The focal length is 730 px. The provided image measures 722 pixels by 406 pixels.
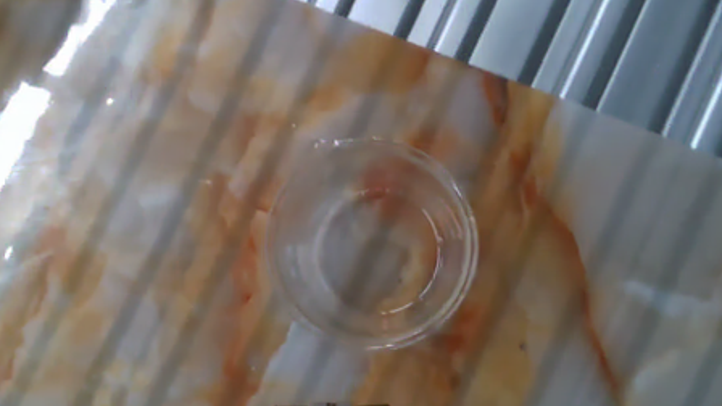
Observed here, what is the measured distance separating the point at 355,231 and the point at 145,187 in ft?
0.44

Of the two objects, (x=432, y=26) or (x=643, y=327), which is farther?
(x=432, y=26)

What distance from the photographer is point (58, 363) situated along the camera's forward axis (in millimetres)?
443

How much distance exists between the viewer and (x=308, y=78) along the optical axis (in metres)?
0.45

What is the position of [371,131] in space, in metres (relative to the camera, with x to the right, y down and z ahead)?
(0.006, -0.044, 0.445)

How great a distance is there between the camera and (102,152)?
45.5 centimetres

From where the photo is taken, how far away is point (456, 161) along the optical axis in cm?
43.9

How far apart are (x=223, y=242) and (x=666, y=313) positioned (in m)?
0.26

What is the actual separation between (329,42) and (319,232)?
0.12 meters

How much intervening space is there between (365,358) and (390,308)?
0.03 meters

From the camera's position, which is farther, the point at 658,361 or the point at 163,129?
the point at 163,129

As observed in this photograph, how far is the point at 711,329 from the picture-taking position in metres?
0.42

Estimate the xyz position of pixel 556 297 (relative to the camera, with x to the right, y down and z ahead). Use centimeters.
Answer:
(11.4, 5.5, 42.6)

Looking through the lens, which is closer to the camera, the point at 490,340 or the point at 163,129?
the point at 490,340

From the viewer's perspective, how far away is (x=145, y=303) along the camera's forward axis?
44.3 centimetres

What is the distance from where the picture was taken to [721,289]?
42.0 centimetres

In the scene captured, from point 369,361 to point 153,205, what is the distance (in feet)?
0.54

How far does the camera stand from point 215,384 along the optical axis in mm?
435

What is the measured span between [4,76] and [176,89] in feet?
0.37

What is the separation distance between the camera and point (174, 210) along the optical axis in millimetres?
448

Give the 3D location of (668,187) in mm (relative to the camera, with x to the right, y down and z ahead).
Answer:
(178, -9, 428)
